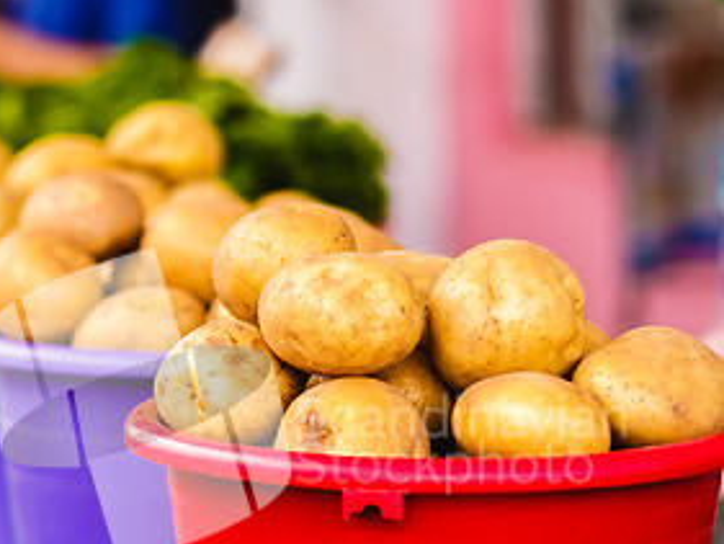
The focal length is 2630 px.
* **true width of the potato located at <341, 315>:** 2.1 inches.
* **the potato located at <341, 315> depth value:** 45.7 inches.
